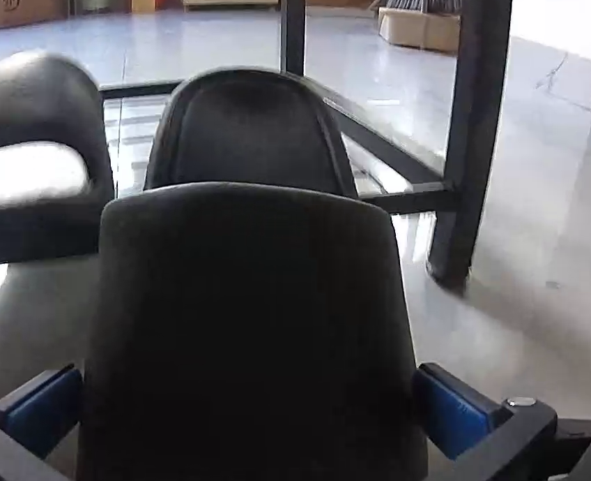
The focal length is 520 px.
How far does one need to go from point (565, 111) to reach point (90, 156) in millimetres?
791

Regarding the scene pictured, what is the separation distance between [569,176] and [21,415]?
528mm

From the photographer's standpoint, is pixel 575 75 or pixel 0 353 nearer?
pixel 0 353

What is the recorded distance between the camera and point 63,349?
22.7cm

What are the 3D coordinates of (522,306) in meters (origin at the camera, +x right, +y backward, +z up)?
(0.131, -0.279, -0.037)

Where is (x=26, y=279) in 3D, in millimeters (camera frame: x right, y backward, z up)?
(-155, -273, -22)

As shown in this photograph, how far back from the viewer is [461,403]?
0.340 feet

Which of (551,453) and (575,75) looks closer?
(551,453)

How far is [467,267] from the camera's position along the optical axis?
304 mm

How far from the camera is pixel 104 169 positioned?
0.225 m

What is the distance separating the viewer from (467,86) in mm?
262

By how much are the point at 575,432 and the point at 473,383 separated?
14.8cm

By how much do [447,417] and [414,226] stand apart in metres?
0.257

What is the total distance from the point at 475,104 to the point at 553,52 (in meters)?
0.745

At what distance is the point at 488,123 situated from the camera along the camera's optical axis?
0.898ft

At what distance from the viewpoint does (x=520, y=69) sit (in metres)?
0.929

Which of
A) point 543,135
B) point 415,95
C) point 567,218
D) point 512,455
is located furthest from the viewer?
point 415,95

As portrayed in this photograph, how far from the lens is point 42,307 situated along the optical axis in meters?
0.251

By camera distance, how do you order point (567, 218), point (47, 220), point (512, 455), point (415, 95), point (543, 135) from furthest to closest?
point (415, 95) → point (543, 135) → point (567, 218) → point (47, 220) → point (512, 455)

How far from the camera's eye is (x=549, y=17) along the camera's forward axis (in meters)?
0.827

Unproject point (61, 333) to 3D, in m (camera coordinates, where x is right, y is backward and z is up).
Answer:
(-0.114, -0.236, -0.046)

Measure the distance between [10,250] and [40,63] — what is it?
113 mm
